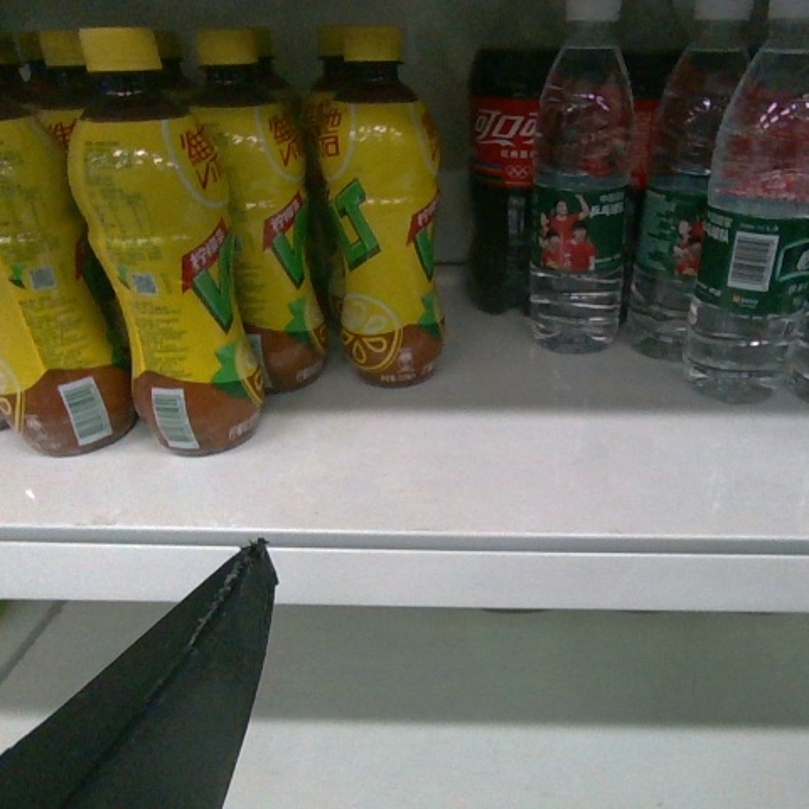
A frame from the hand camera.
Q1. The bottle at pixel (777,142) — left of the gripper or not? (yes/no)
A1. No.

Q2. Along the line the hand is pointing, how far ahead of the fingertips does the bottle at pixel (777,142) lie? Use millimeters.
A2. 296

